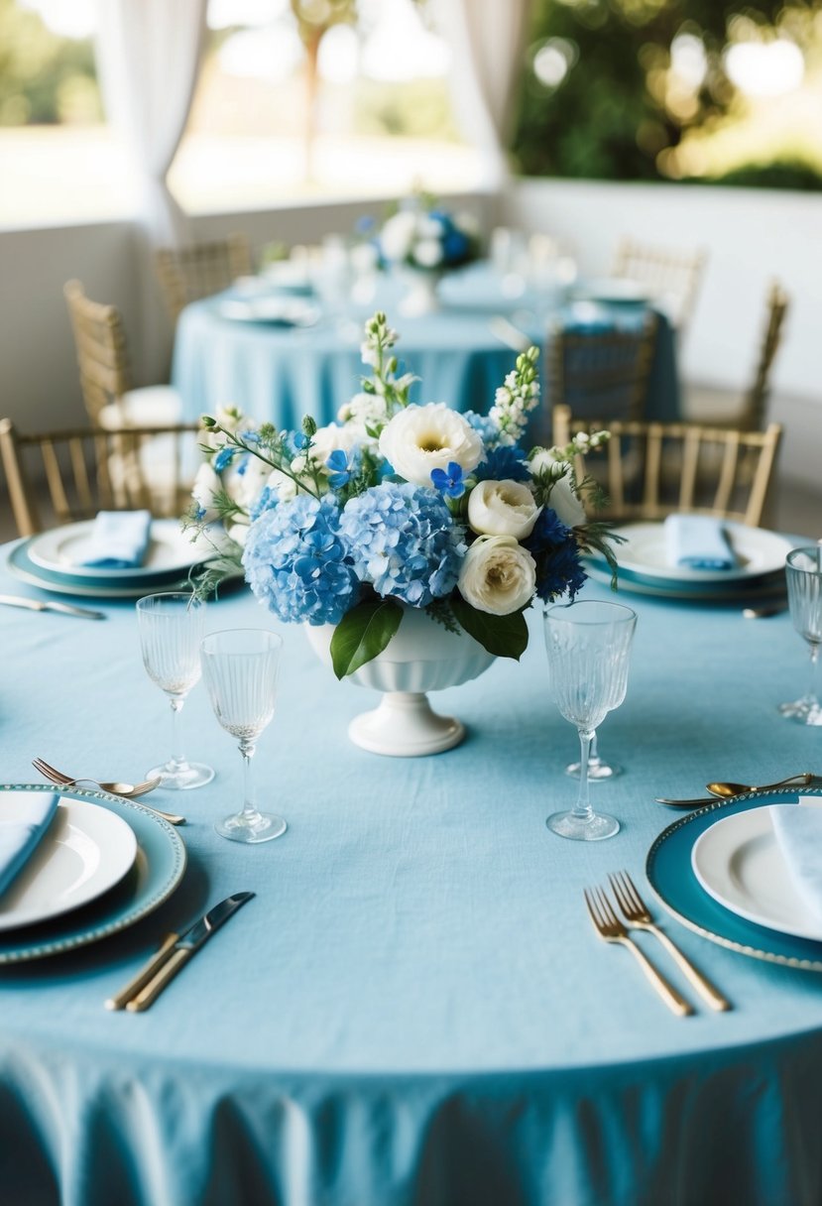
Is the butter knife seen at (174, 956) or is the small white vase seen at (409, 686) the farther one from the camera? The farther one is the small white vase.
As seen in the photo, which lies farther from the camera: the spot at pixel (41, 918) or the spot at pixel (275, 768)? That's the spot at pixel (275, 768).
Please report the distance between the lens and the dinner fork seen at (95, 783). In m, please. Estimated at 1.74 m.
How far away from the viewer does the crystal wine glass seen at (588, 690) sit (m)? Depth: 1.63 m.
In three-dimensional space, how far apart are the butter knife seen at (174, 956) and the small white vase seen at (409, 686) (m)? I'd say 0.40 m.
